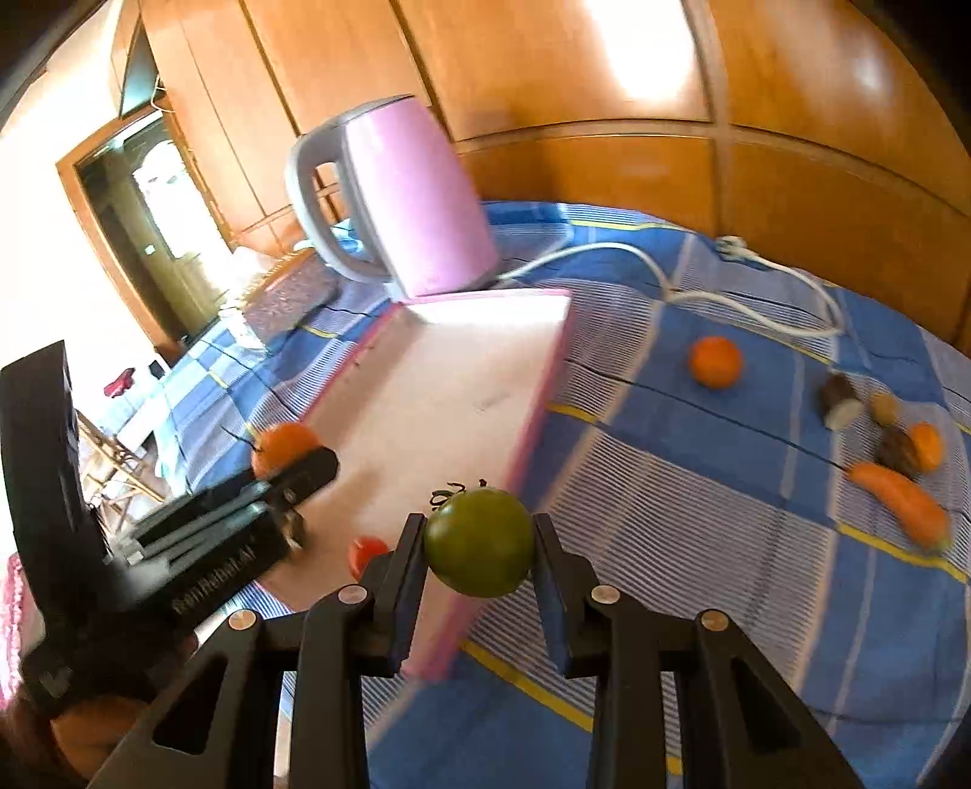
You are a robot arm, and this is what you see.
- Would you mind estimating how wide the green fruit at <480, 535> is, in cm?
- about 3.1 centimeters
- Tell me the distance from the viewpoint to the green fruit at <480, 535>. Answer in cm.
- about 9.9 centimeters
